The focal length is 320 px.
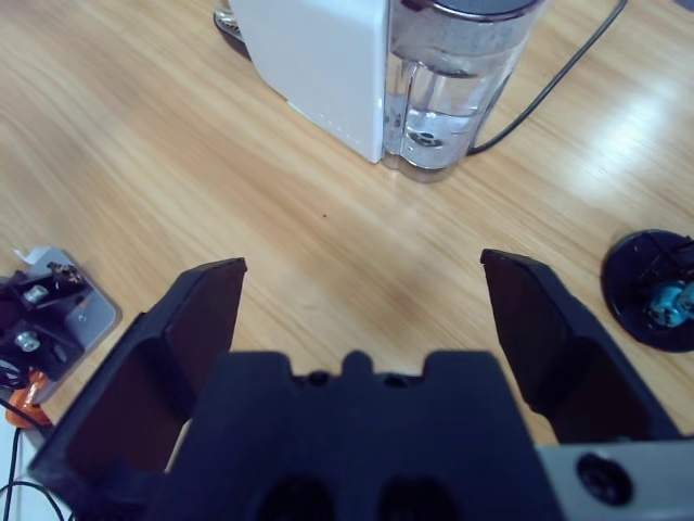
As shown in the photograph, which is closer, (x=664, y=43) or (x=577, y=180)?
(x=577, y=180)

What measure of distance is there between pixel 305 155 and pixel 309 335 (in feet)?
0.611

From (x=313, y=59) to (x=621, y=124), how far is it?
1.046ft

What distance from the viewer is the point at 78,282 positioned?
0.945 ft

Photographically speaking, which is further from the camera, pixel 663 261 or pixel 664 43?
pixel 664 43

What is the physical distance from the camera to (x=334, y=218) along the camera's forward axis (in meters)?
0.318

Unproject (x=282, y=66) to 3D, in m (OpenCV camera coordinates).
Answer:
(-0.069, -0.197, 0.302)

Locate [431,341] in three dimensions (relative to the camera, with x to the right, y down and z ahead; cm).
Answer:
(6.6, 5.8, 28.5)

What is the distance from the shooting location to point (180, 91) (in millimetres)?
365

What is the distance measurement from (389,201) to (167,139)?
25.2cm

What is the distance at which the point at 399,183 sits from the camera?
324 mm

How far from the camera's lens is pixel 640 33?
35.7cm

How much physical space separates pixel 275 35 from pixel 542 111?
0.898 feet

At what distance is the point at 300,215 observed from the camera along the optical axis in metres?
0.320

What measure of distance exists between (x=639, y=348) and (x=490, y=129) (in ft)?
0.808

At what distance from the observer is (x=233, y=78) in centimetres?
36.6

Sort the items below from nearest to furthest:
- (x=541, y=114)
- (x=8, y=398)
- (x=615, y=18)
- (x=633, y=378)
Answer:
(x=633, y=378) < (x=8, y=398) < (x=541, y=114) < (x=615, y=18)

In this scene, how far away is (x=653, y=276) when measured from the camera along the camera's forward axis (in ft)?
0.891

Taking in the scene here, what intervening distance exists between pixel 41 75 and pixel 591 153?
2.125ft

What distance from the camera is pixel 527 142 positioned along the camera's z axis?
1.079 ft

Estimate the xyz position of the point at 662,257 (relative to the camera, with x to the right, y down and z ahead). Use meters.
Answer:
(0.273, -0.016, 0.282)

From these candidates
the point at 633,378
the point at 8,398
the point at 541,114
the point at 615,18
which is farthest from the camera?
the point at 615,18

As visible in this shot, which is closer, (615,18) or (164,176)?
(164,176)
